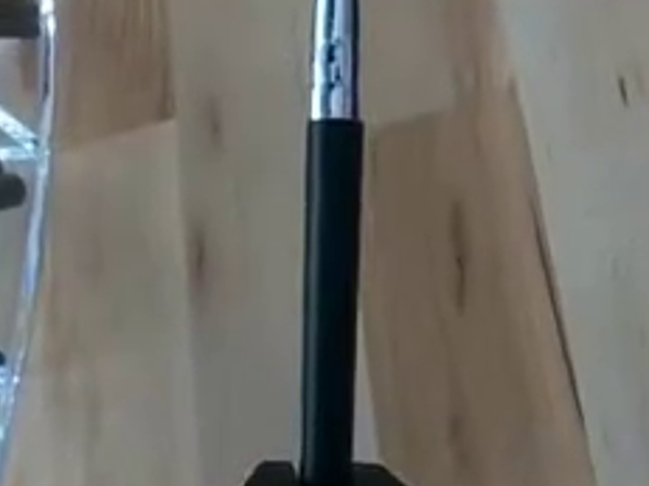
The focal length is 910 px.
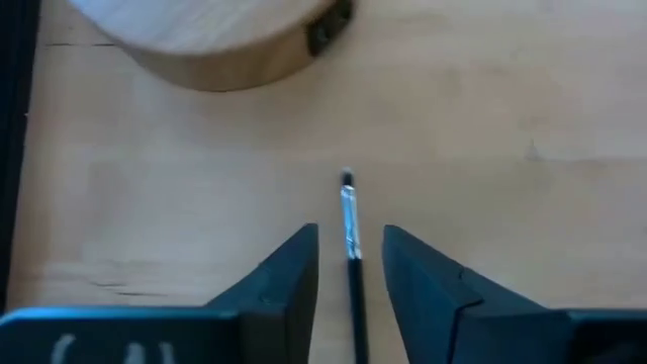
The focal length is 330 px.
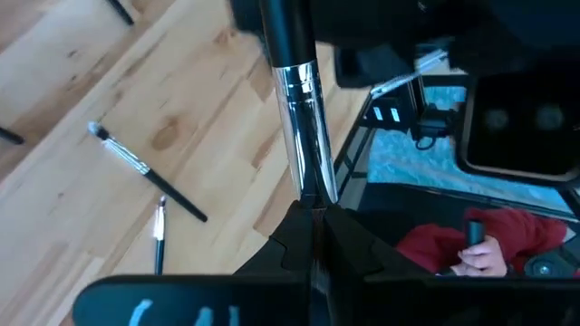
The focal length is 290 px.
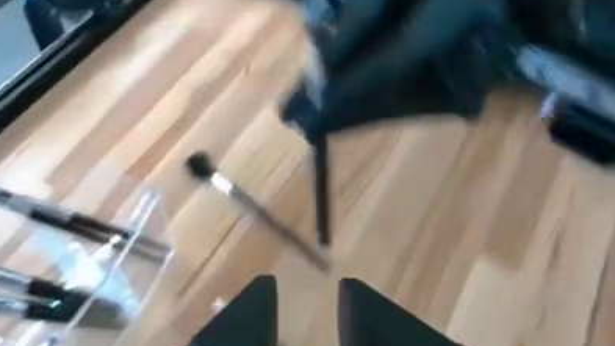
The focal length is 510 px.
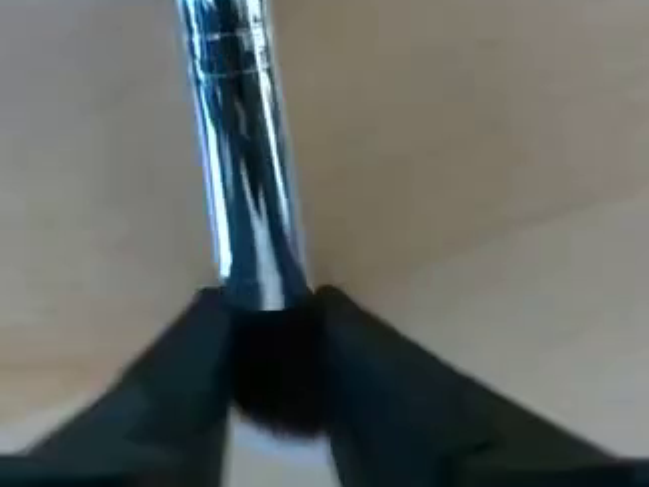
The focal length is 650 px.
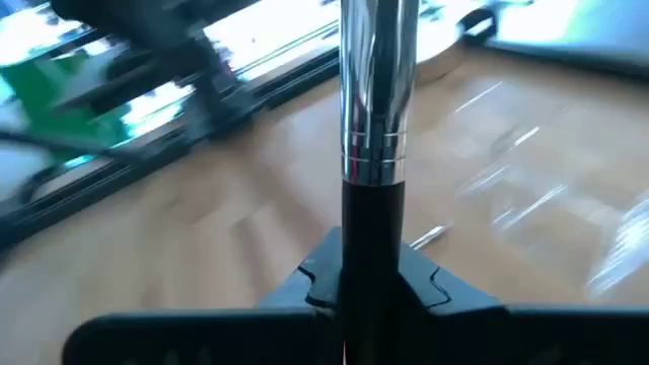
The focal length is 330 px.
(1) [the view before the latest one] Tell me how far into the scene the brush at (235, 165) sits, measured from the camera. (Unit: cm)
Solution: 8.3
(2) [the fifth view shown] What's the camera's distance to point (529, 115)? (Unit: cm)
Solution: 9.6
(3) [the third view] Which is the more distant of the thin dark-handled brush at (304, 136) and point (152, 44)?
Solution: point (152, 44)
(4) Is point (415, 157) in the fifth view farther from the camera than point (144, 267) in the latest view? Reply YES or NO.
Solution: NO
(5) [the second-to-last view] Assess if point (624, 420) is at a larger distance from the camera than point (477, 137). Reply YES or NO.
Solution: YES
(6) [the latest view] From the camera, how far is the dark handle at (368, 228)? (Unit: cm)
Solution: 7.2
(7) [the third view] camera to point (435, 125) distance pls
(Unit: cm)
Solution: 70.1
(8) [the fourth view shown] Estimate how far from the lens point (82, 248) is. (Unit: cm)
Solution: 37.4
